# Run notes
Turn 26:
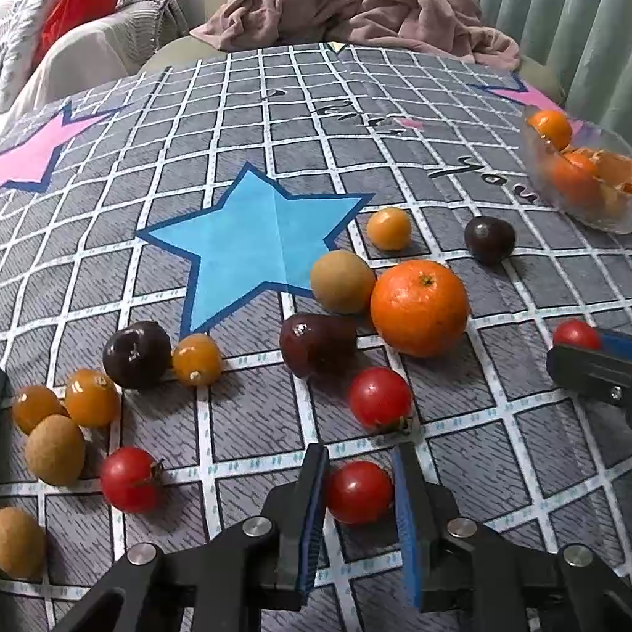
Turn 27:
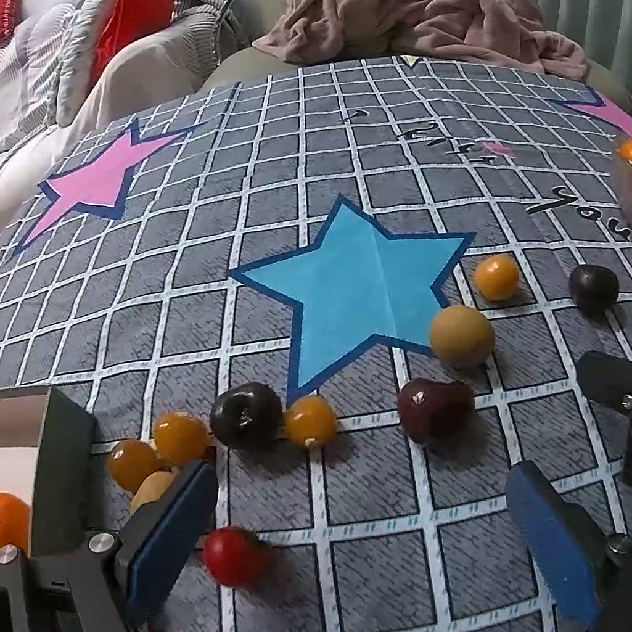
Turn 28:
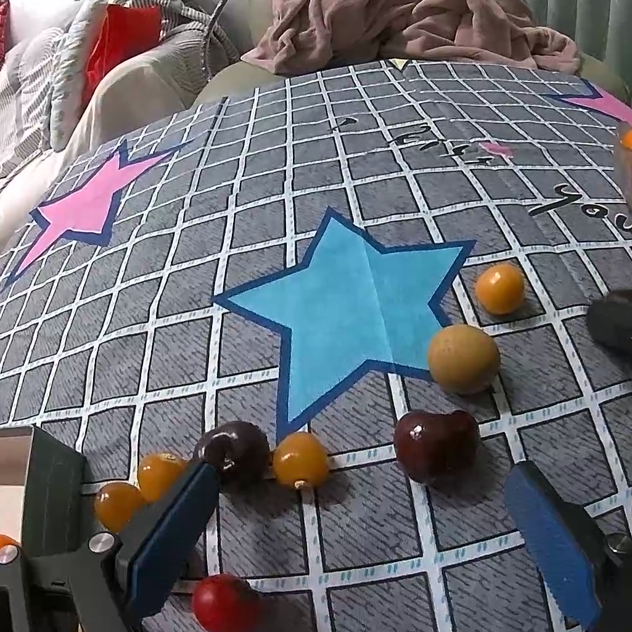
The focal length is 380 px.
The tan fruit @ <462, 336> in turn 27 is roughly 0.027 m across.
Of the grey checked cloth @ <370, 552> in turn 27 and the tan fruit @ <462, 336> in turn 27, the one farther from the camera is the tan fruit.
